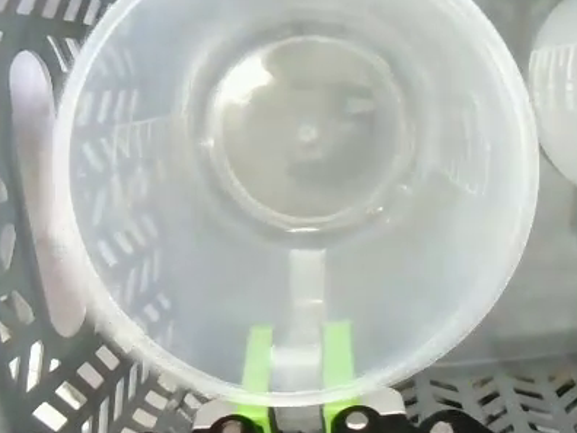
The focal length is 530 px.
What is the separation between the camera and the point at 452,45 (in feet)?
0.354

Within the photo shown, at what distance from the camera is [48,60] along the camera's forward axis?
0.141 m

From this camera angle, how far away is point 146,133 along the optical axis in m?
0.147

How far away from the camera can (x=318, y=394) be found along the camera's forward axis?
0.364 ft

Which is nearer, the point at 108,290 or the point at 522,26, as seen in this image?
the point at 108,290

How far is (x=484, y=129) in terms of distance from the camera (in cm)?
11.3

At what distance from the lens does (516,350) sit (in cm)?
21.9

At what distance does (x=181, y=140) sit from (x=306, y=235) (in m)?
0.060

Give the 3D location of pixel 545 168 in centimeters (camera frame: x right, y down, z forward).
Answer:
(10.6, -2.0, 20.0)

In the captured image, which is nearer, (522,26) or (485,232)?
(485,232)

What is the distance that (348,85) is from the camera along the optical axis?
192 millimetres

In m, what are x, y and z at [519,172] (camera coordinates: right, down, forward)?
(0.045, -0.008, 0.096)

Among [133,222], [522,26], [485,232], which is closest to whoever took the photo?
[485,232]

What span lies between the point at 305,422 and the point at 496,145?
78 mm

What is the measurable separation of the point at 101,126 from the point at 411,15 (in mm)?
77

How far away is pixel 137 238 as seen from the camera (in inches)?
5.32

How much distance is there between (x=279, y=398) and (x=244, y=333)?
0.028 m

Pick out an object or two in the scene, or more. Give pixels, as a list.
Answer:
- clear beaker (295, 136)
